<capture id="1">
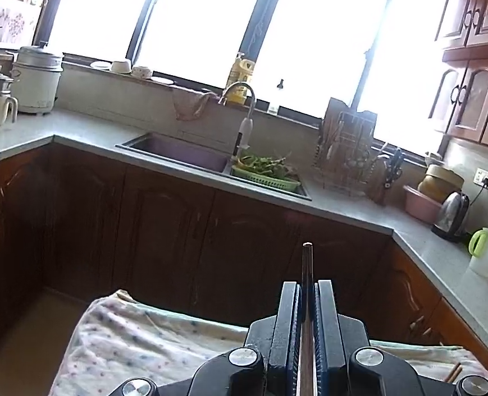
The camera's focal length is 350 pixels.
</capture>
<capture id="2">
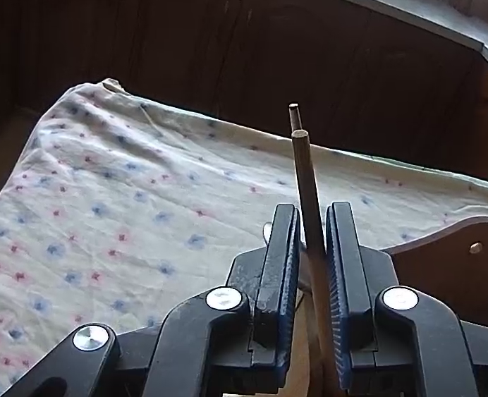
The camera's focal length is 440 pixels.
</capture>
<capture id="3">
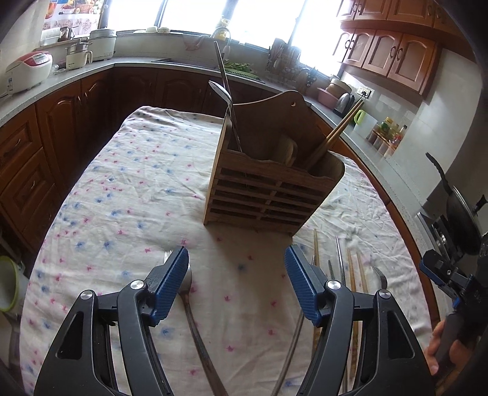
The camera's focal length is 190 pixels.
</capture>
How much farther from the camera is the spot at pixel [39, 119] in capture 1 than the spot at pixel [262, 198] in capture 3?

1.14 m

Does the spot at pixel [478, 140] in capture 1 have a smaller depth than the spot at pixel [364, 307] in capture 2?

no

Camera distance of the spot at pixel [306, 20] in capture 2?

1.11 m

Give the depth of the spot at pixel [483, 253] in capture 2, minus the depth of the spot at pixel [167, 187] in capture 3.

-0.09 m

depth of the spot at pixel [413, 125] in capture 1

1.87 m

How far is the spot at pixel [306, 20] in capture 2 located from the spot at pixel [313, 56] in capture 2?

0.11 m

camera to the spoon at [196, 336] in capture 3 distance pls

0.15 m

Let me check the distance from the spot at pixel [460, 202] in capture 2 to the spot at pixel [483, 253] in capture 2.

0.36 m

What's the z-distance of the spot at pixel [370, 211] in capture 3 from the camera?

0.42 m

